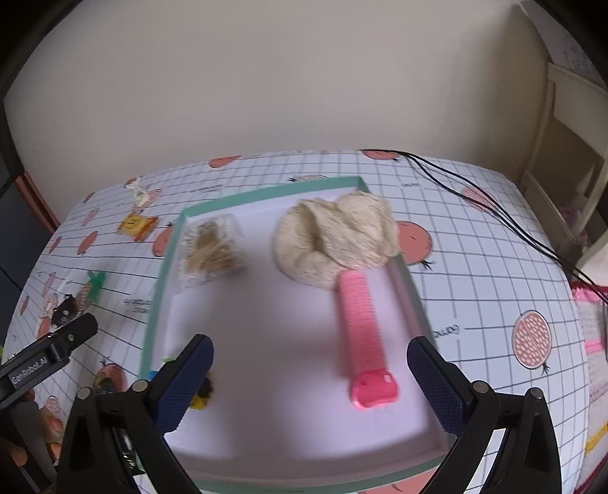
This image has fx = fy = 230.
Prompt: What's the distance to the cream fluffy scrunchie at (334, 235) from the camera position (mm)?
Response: 183

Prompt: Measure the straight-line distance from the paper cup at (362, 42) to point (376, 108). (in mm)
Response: not in this picture

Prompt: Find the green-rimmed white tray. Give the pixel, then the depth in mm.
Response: (167, 266), 220 millimeters

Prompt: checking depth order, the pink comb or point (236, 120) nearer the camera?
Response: pink comb

